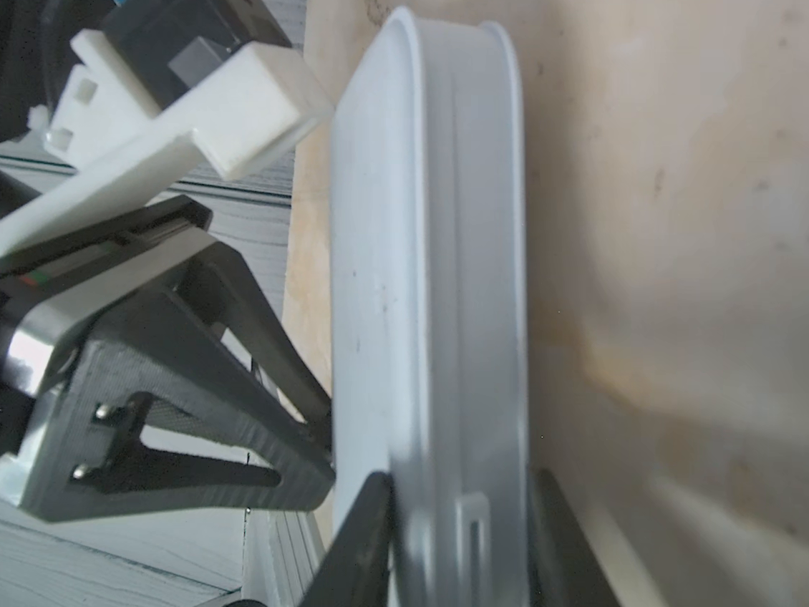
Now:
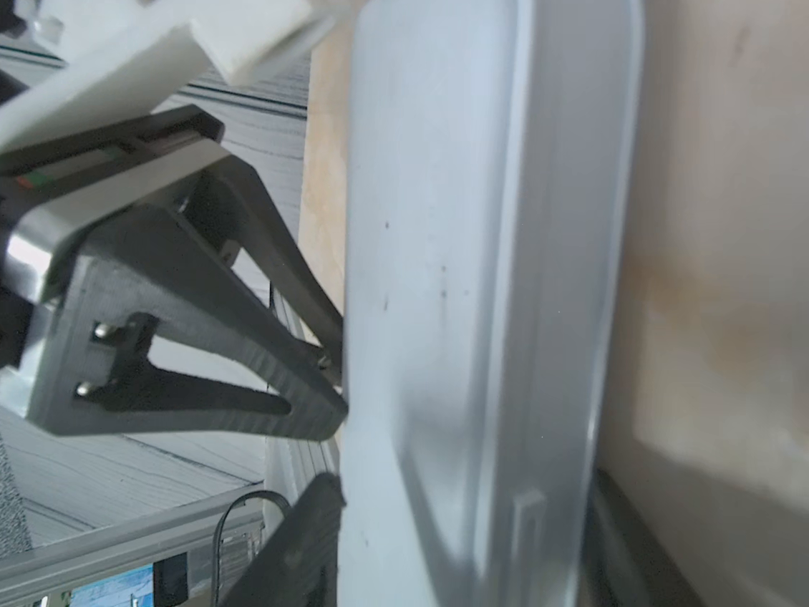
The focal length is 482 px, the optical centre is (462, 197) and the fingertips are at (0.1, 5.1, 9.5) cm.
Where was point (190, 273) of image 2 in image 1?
[187, 351]
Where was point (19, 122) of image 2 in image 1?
[32, 223]
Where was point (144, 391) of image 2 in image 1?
[135, 474]
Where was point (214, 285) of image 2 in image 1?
[210, 361]
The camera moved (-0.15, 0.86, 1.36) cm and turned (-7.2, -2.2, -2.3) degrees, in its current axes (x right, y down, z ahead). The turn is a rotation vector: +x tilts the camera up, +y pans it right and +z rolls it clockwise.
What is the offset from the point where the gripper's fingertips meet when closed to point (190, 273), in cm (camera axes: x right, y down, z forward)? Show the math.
Match in image 1: (187, 351)
Lens distortion: small, but non-square pixels can throw off triangulation
Depth by eye ≈ 12.2 cm
Right of the camera = (x - centre x) * depth / focal length = (190 - 462) * 12.2 / 482 = -6.9 cm
Down from the camera = (y - centre y) * depth / focal length = (273 - 197) * 12.2 / 482 = 1.9 cm
From the fingertips = (right, down, depth) - fingertips = (-6.9, 1.9, 12.2) - (0.1, 5.1, 9.5) = (-7.0, -3.2, 2.7) cm
Between the fingers? no
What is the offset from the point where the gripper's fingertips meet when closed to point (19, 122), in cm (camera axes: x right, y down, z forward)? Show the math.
Match in image 1: (32, 223)
Lens distortion: small, but non-square pixels can throw off triangulation
Depth by eye ≈ 10.9 cm
Right of the camera = (x - centre x) * depth / focal length = (19 - 462) * 10.9 / 482 = -10.0 cm
Down from the camera = (y - centre y) * depth / focal length = (122 - 197) * 10.9 / 482 = -1.7 cm
From the fingertips = (right, down, depth) - fingertips = (-10.0, -1.7, 10.9) - (0.1, 5.1, 9.5) = (-10.1, -6.8, 1.4) cm
Between the fingers? no
